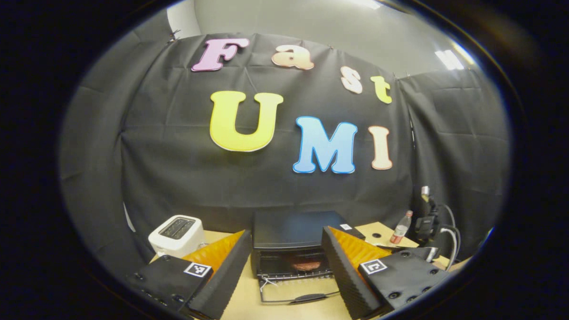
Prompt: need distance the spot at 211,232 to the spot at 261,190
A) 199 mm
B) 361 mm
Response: B)

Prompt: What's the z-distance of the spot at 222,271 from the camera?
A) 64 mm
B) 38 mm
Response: A)

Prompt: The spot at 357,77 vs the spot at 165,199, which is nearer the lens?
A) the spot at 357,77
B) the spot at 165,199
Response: B)

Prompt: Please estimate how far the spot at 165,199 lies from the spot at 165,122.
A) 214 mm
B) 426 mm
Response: B)

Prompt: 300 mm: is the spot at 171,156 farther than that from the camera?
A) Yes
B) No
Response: A)

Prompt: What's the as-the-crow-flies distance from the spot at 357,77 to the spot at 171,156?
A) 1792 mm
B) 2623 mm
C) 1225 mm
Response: C)

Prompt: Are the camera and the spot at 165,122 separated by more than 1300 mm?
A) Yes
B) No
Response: B)

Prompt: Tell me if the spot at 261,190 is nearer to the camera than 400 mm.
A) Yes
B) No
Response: B)

